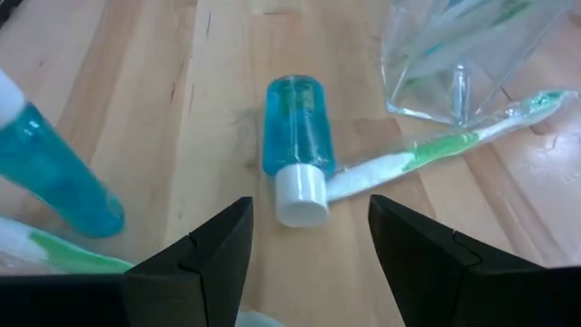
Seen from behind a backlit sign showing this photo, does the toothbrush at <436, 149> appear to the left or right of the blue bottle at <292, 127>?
left

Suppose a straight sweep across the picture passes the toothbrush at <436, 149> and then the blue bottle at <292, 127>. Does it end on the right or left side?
left

